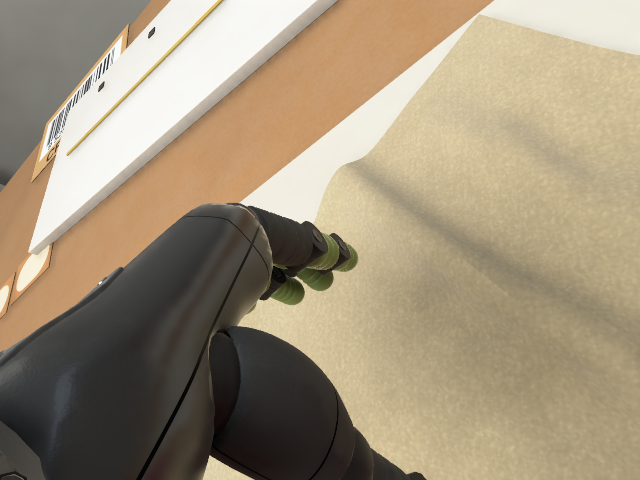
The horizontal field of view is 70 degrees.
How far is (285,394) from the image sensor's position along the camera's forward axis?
3.85 inches

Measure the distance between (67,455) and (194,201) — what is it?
0.476 meters

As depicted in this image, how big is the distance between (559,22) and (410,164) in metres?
0.125

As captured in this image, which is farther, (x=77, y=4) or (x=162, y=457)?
(x=77, y=4)

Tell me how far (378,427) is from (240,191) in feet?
0.947

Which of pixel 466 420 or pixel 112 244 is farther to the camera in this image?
pixel 112 244

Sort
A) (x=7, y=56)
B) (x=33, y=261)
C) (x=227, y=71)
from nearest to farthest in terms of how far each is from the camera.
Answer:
1. (x=227, y=71)
2. (x=33, y=261)
3. (x=7, y=56)

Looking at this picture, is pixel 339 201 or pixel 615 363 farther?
pixel 339 201

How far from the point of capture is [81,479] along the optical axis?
0.064 metres

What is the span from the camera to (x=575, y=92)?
25.5 cm

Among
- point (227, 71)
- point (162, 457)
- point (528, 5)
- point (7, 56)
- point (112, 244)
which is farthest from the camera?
point (7, 56)

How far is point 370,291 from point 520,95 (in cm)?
15.2

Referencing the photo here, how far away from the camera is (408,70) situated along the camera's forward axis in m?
0.356

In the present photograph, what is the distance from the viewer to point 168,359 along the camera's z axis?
8.2 cm

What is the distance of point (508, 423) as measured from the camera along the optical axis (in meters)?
0.220

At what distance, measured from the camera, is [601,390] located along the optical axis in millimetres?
198

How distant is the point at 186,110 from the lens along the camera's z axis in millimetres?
591

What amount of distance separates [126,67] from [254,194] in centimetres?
58.2

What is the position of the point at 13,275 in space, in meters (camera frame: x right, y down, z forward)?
(-0.568, 0.066, 0.844)

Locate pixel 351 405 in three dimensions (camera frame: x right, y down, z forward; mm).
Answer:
(19, 98, 270)

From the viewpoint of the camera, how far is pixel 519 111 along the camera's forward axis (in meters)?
0.274

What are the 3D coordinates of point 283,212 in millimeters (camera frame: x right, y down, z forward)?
(-31, -23, 388)

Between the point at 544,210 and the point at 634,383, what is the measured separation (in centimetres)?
9.0
